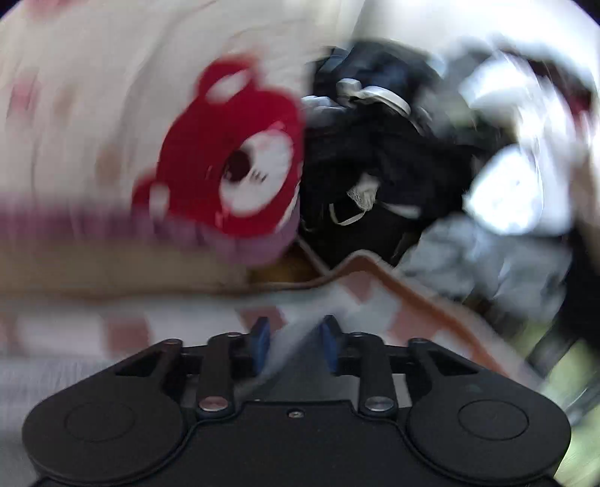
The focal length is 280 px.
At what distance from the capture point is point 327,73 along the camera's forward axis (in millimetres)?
422

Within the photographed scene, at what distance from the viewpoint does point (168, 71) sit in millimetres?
230

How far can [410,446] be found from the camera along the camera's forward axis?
0.043 m

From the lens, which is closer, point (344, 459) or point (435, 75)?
point (344, 459)

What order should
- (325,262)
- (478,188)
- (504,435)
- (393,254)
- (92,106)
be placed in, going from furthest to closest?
(325,262) > (393,254) > (478,188) > (92,106) > (504,435)

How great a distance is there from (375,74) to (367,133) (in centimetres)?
10.4

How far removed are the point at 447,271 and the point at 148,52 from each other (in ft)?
1.454

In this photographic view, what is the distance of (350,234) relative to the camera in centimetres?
46.3

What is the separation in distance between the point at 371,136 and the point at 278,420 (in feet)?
1.310

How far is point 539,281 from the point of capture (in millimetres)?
232

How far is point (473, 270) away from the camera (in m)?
0.292

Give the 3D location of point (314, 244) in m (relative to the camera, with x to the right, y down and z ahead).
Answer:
(0.023, -0.028, 0.543)

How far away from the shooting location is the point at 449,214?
0.346 metres

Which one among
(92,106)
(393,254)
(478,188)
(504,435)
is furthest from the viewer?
(393,254)

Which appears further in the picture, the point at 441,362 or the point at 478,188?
the point at 478,188

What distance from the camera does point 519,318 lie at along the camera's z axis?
268 mm

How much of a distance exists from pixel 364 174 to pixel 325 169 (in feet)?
0.198

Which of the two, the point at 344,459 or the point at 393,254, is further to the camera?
the point at 393,254

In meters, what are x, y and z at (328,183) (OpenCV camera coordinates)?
(0.042, -0.118, 0.424)

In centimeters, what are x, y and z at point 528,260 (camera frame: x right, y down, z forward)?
(25.5, 0.2, 23.7)

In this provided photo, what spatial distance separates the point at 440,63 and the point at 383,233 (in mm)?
299

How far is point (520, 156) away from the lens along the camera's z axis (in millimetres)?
231

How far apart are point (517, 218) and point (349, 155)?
0.248 m
